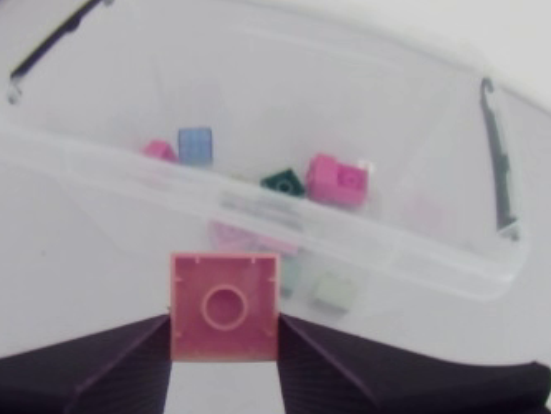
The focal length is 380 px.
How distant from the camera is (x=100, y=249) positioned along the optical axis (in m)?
0.305

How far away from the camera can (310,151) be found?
0.386m

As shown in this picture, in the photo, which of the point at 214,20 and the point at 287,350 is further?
the point at 214,20

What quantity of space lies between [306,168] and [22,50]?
471 mm

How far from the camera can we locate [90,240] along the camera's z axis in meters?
0.308

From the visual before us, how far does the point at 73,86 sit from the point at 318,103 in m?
0.304

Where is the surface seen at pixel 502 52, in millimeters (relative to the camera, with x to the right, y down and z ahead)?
(356, -238, 470)

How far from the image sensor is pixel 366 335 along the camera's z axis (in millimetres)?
294

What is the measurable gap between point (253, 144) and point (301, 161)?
0.052 m

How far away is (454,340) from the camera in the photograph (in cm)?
29.9

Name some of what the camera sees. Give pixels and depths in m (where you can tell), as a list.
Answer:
- pink brick [224, 305]: 0.101 m
- container [88, 154]

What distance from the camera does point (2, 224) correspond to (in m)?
0.303

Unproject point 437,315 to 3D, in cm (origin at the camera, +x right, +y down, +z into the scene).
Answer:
(14.9, 9.5, 30.9)

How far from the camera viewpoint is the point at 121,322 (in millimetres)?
275

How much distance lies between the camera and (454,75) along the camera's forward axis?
0.502m

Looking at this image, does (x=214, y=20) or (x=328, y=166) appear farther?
(x=214, y=20)

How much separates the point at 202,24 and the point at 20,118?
1.268ft
